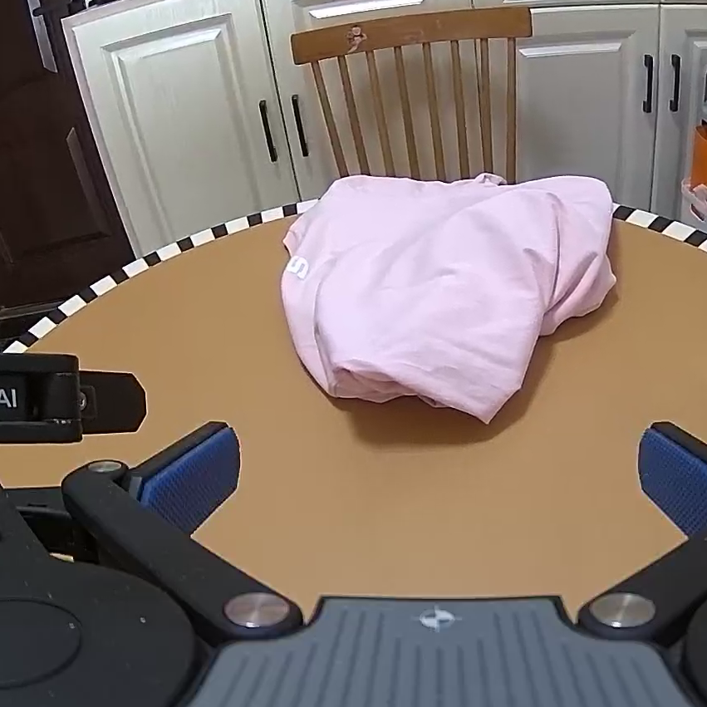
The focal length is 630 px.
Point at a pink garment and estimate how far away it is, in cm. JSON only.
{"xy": [413, 287], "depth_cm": 48.8}
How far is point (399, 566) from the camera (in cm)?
35.1
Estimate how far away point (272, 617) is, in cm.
5.6
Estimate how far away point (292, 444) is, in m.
0.440
